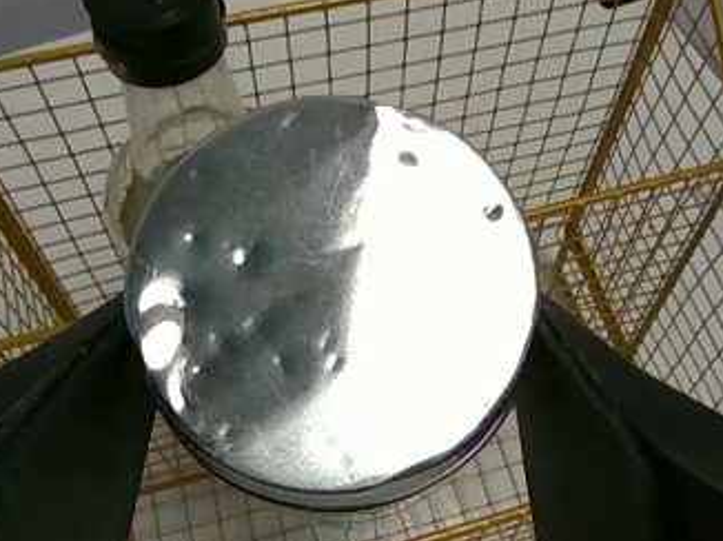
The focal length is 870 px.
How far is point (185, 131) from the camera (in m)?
0.228
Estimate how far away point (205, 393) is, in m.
0.114
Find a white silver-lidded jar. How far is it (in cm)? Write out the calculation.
Pixel: (333, 291)
Opposite edges: (268, 500), (387, 107)
Size in pixels = √((387 - 268)² + (500 - 107)²) = 411 px
True size ≈ 5.8 cm
Distance = focal length · true size / size in pixels = 870 · 5.8 / 411 = 12.3 cm
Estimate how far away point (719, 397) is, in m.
0.450
